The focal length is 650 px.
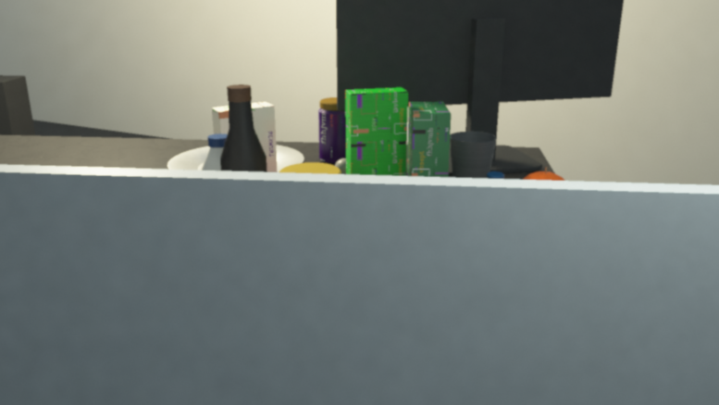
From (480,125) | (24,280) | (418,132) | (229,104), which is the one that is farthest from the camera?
(480,125)

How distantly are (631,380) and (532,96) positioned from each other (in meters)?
0.85

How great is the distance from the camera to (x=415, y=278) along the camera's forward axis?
50.7 centimetres

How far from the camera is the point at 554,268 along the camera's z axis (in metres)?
0.49

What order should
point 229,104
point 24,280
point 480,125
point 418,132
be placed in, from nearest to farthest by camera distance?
point 24,280, point 229,104, point 418,132, point 480,125

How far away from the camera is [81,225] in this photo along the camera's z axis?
522 mm

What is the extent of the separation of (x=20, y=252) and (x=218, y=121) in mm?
518

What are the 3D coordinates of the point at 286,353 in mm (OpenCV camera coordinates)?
(-61, 127, 543)

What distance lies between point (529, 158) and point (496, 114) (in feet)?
0.40

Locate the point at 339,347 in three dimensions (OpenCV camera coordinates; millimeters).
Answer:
(-17, 119, 536)

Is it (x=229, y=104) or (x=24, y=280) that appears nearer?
(x=24, y=280)

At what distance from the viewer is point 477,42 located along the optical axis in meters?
1.19

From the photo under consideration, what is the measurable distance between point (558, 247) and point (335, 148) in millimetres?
824

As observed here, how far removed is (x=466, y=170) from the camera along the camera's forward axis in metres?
1.11

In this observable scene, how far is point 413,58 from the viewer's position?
1204mm

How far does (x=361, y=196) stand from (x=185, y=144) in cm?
104.7

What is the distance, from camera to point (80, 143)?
4.792ft

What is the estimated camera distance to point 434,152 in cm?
101.0

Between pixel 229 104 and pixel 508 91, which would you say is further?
pixel 508 91

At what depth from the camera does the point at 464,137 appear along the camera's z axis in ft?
3.79

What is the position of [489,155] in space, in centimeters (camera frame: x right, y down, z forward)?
(21.9, -8.0, 110.1)

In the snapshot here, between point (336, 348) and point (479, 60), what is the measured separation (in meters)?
0.81
